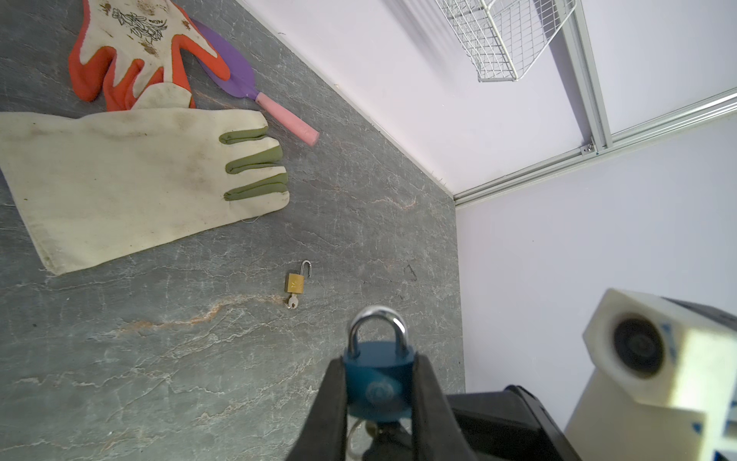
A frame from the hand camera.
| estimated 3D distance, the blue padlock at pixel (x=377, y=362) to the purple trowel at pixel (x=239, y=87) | 16.5 inches |
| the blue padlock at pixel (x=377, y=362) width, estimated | 0.9 inches |
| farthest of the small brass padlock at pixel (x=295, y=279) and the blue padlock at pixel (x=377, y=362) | the small brass padlock |
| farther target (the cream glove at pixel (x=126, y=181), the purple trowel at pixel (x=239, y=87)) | the purple trowel |
